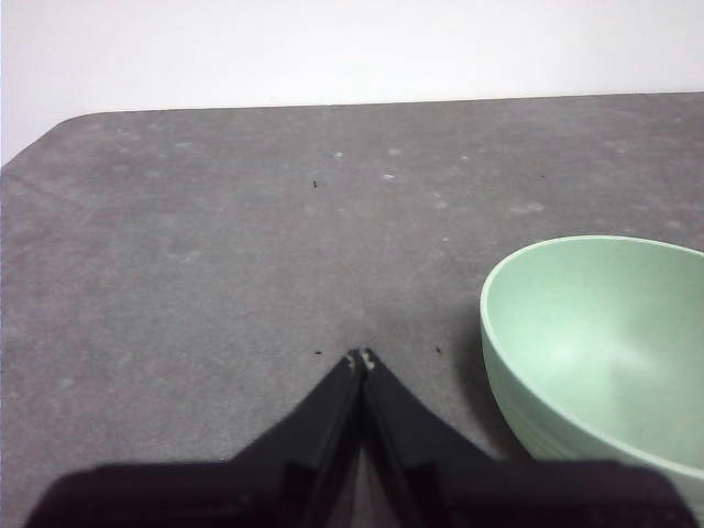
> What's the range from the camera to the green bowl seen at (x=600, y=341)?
28.2 centimetres
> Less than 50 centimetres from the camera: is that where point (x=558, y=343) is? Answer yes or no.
Yes
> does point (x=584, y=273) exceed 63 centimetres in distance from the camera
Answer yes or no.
No
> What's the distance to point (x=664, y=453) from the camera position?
23.3 centimetres
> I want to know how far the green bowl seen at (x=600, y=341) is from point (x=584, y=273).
4.0 centimetres
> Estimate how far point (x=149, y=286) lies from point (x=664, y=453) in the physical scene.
33.3 centimetres
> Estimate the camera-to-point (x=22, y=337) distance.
32.1 centimetres
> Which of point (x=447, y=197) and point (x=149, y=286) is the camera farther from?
Point (x=447, y=197)
